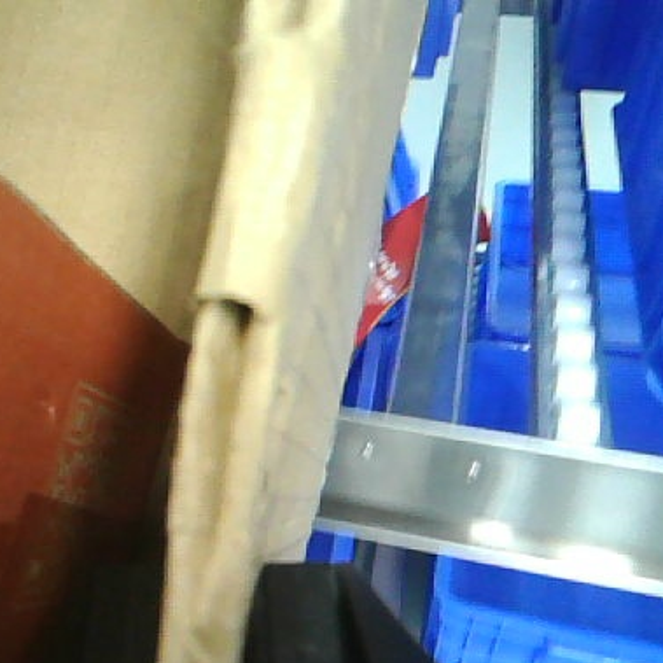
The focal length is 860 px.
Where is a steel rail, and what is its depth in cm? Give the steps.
Position in the image: (527, 481)
Opposite edges: (542, 575), (564, 447)
Size in pixels = √((564 - 542)² + (575 - 447)²) = 130 px
Actual size ≈ 7.2 cm
Distance = focal length · actual size / size in pixels = 860 · 7.2 / 130 = 47.6 cm
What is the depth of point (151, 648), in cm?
8.8
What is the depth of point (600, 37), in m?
0.771
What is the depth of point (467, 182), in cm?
62.8
